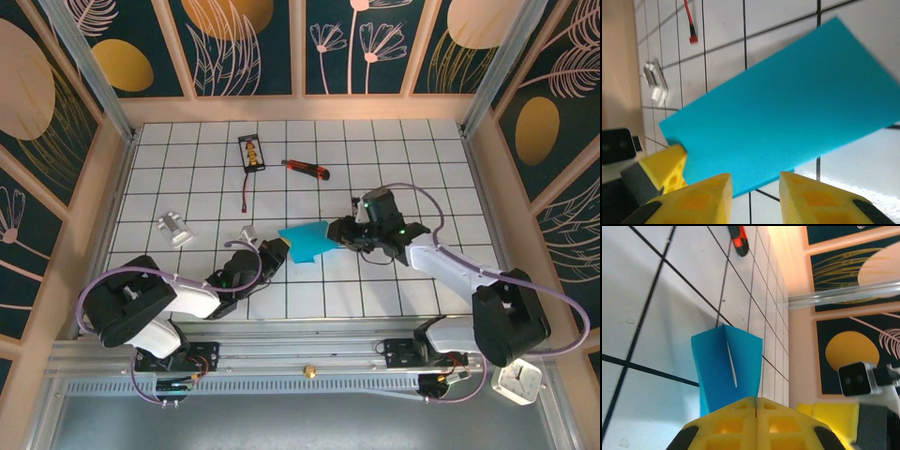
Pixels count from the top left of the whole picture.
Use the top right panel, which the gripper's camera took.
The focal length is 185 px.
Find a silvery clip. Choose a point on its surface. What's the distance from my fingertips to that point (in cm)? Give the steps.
Where the fingertips would meet: at (754, 182), depth ≈ 9.3 cm
Silvery clip: at (655, 81), depth ≈ 45.2 cm
Forward = object depth − fingertip depth = 45.2 − 9.3 = 35.9 cm
Right of the fingertips ≈ -23.8 cm
Down from the fingertips ≈ -11.4 cm
Straight-line distance = √(forward² + right² + down²) = √(35.9² + (-23.8)² + (-11.4)²) = 44.6 cm
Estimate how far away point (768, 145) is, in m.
0.151
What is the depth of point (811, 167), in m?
0.187
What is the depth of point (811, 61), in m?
0.141
